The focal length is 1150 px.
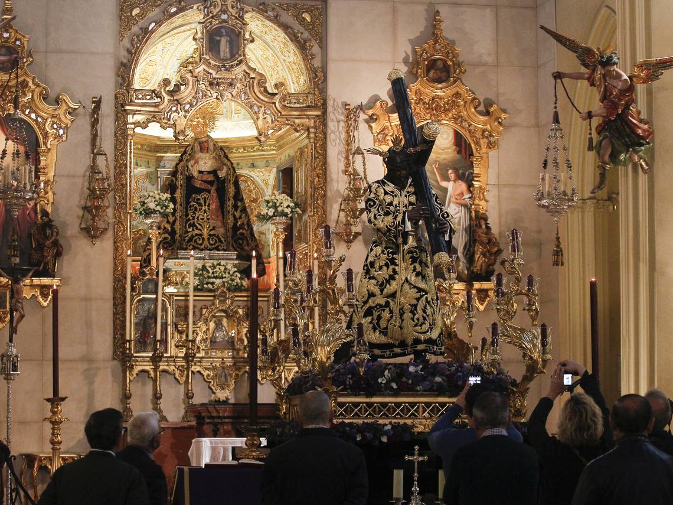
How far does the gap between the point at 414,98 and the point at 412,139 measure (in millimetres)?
4928

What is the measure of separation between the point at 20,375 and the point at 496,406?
9.60 m

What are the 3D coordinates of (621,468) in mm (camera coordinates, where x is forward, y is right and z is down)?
(4921, 1222, 925)

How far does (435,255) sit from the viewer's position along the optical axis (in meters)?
9.76

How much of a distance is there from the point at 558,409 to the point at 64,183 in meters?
6.84

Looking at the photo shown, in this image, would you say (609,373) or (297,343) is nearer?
(297,343)

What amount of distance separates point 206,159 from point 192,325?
2.38 m

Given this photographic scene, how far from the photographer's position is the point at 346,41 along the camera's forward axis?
15145 mm

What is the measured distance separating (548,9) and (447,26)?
4.49ft

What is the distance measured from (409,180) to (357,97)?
187 inches

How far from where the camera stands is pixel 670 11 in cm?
1132

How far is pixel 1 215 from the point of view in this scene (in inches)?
563

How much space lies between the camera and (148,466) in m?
6.10

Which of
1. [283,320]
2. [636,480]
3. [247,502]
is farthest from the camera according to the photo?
[283,320]

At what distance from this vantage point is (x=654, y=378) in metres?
11.0

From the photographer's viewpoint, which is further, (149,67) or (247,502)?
(149,67)

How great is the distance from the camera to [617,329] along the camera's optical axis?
15258 millimetres

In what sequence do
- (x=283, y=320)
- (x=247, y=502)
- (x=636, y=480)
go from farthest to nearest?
(x=283, y=320) → (x=247, y=502) → (x=636, y=480)

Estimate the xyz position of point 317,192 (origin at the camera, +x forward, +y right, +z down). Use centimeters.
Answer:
(1479, -25, -76)

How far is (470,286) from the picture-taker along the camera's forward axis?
14909 mm

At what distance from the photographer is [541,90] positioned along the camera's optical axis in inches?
605

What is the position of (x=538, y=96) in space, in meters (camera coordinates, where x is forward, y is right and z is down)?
(15.42, 2.71, -2.09)
